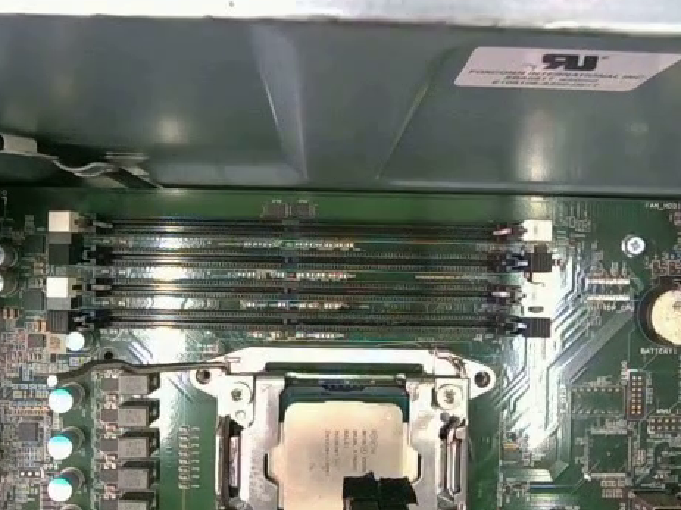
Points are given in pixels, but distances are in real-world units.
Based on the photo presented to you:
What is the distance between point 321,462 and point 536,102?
0.134 meters

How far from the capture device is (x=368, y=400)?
19.2 centimetres

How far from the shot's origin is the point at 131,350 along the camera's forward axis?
197 mm

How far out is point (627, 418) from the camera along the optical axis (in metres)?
0.201

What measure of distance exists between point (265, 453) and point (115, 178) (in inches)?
4.08

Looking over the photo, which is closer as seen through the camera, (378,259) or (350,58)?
(350,58)

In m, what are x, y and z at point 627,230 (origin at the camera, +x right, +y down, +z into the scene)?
(0.101, -0.009, 0.204)

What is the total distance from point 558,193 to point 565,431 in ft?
0.273

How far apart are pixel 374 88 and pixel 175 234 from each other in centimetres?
11.6

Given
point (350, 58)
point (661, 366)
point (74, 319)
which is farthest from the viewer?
point (661, 366)

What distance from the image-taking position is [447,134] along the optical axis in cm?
13.2

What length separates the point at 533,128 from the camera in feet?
0.412

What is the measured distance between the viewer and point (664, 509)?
189 mm

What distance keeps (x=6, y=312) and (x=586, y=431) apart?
204 mm

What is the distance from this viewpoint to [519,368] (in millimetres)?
201

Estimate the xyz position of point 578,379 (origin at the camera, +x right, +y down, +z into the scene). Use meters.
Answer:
(0.084, 0.044, 0.201)

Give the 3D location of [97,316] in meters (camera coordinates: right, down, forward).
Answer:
(-0.080, 0.020, 0.190)

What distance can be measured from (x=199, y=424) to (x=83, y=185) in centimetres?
9.0

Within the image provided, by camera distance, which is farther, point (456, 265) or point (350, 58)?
point (456, 265)

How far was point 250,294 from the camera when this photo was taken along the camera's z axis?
19.8 cm

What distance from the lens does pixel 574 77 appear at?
0.094 m

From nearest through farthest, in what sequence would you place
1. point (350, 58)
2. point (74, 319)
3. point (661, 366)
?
point (350, 58) → point (74, 319) → point (661, 366)

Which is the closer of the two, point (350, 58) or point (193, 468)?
point (350, 58)
